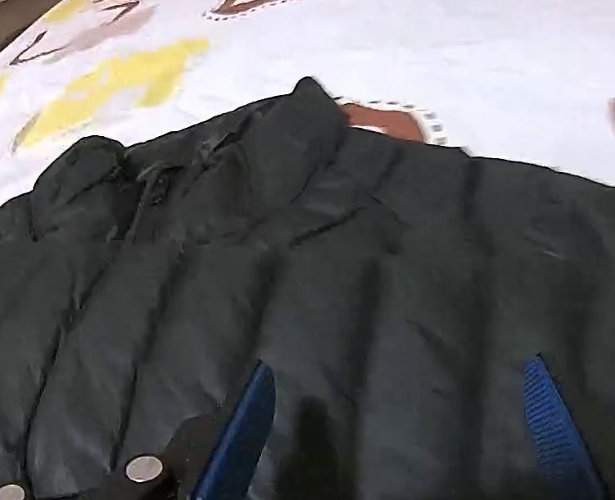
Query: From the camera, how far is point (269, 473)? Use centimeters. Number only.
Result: 14
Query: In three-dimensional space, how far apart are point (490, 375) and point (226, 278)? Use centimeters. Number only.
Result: 12
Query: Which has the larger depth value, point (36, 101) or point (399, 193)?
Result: point (36, 101)
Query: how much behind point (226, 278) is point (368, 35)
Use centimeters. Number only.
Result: 22
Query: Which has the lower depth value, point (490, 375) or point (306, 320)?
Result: point (490, 375)
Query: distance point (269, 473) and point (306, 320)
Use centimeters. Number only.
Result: 6
